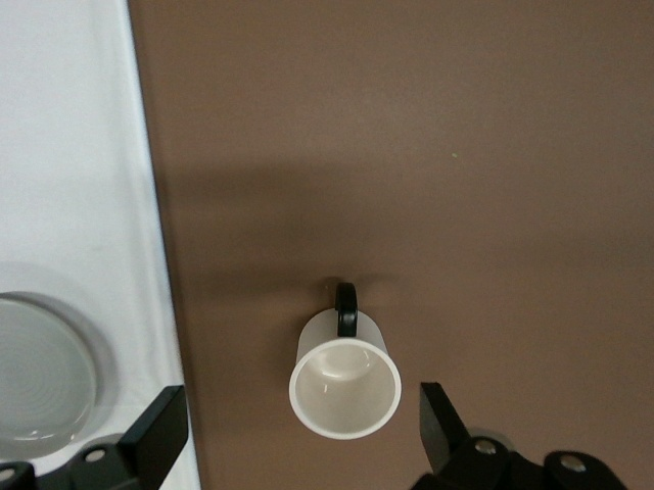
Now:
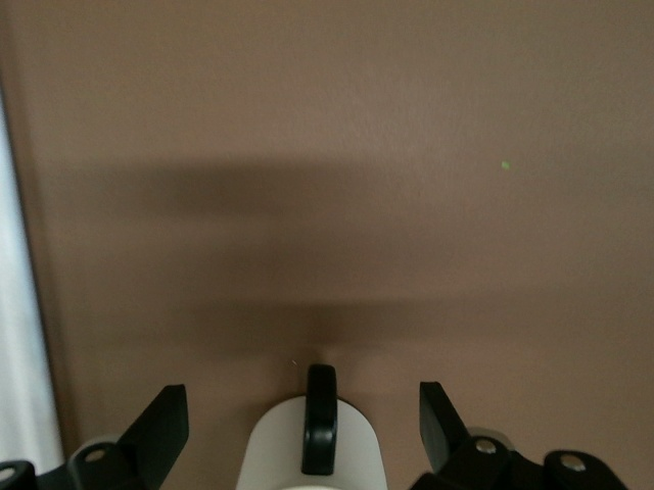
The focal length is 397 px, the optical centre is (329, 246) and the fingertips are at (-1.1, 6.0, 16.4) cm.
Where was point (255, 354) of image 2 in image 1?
[301, 283]
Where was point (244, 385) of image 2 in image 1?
[292, 304]
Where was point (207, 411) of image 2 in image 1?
[270, 322]
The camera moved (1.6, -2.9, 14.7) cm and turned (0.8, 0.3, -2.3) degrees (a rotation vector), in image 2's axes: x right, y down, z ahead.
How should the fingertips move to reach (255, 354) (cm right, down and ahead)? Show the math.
Match in image 1: (301, 283)
Lens distortion: small
Without the rotation = (301, 283) rotated by (-0.8, -0.3, 2.3) degrees = (297, 287)
Parallax in y = 287 - 354 = -67 px
Pixels from centre = 287 - 246 = 41 px
Depth = (focal length · move down - pixels from centre · move ahead) / parallax = (397 · (-2.9) - 41 · 14.7) / (-67) = (-1151.3 - 602.7) / (-67) = -1754 / (-67) = 26.2 cm
Right of the camera = (x - centre x) · depth / focal length = (255 - 329) · 26.2 / 397 = -4.9 cm
Down from the camera = (y - centre y) · depth / focal length = (354 - 246) · 26.2 / 397 = 7.1 cm
Offset = (right, down, depth) - fingertips = (-4.9, 7.1, 26.2) - (-1.1, 6.0, 16.4) = (-3.8, 1.1, 9.8) cm
Between the fingers? no
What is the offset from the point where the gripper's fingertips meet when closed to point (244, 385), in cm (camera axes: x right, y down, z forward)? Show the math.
Match in image 1: (292, 304)
Lens distortion: small
Without the rotation = (292, 304) rotated by (-0.8, -0.3, 2.3) degrees = (287, 308)
Parallax in y = 308 - 385 = -77 px
Pixels from centre = 308 - 246 = 62 px
Depth = (focal length · move down - pixels from centre · move ahead) / parallax = (397 · (-2.9) - 62 · 14.7) / (-77) = (-1151.3 - 911.4) / (-77) = -2062.7 / (-77) = 26.8 cm
Right of the camera = (x - centre x) · depth / focal length = (244 - 329) · 26.8 / 397 = -5.7 cm
Down from the camera = (y - centre y) · depth / focal length = (385 - 246) · 26.8 / 397 = 9.4 cm
Offset = (right, down, depth) - fingertips = (-5.7, 9.4, 26.8) - (-1.1, 6.0, 16.4) = (-4.6, 3.4, 10.4) cm
Between the fingers? no
